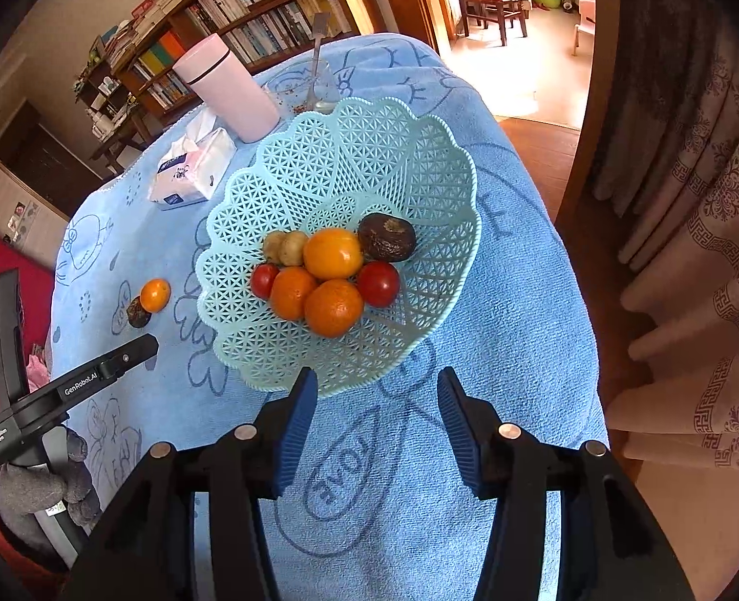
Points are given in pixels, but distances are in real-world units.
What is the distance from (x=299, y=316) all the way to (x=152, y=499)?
0.16 m

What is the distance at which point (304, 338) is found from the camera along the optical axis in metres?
0.21

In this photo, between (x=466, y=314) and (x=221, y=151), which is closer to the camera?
(x=466, y=314)

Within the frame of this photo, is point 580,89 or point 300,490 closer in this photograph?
point 300,490

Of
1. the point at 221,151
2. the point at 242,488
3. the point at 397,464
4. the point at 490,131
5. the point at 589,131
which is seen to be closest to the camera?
the point at 242,488

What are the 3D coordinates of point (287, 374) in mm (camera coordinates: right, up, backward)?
(-51, -46, -179)

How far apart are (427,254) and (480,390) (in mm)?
90

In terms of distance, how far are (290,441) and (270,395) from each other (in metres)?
0.14

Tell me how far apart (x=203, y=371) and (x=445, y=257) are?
22.7 cm

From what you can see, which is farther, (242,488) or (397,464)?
(397,464)

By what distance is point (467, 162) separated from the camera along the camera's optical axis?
14.4 cm

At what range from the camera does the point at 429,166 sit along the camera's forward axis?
0.601ft

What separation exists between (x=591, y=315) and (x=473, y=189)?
82.0 cm

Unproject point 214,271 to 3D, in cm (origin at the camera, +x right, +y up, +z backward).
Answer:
(-12.7, 2.4, -22.3)

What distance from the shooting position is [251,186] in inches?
9.31

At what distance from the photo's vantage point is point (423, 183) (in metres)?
0.19

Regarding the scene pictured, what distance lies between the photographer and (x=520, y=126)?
3.571 ft

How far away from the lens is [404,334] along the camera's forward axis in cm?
16.2

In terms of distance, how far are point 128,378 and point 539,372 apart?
425 millimetres

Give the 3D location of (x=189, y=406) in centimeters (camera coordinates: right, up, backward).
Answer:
(-17.1, -10.0, -23.6)

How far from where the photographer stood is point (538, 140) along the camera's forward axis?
1.03 meters

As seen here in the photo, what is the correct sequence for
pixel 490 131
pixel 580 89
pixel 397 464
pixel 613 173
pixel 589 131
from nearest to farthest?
1. pixel 397 464
2. pixel 490 131
3. pixel 589 131
4. pixel 613 173
5. pixel 580 89

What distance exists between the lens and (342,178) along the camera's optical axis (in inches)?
9.33
